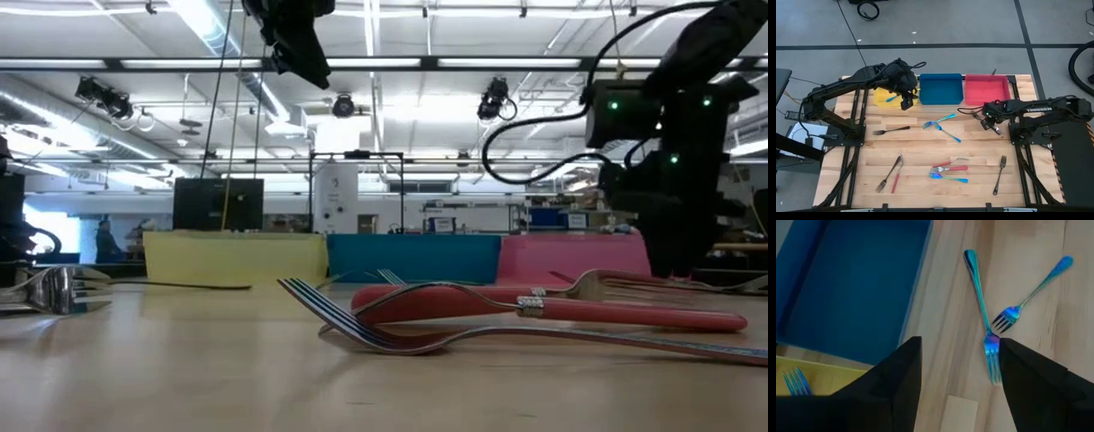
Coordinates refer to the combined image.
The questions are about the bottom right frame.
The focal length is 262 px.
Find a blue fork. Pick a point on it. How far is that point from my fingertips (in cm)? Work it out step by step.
Where the fingertips would meet: pixel (967, 351), depth ≈ 11.0 cm
Blue fork: pixel (798, 380), depth ≈ 34.6 cm
Ahead = object depth - fingertip depth = 34.6 - 11.0 = 23.6 cm
Right of the fingertips ≈ -20.4 cm
Down from the fingertips ≈ 8.0 cm
Straight-line distance = √(ahead² + right² + down²) = √(23.6² + (-20.4)² + 8.0²) = 32.2 cm
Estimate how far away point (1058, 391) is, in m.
0.07
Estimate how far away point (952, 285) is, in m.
0.40
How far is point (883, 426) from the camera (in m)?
0.05
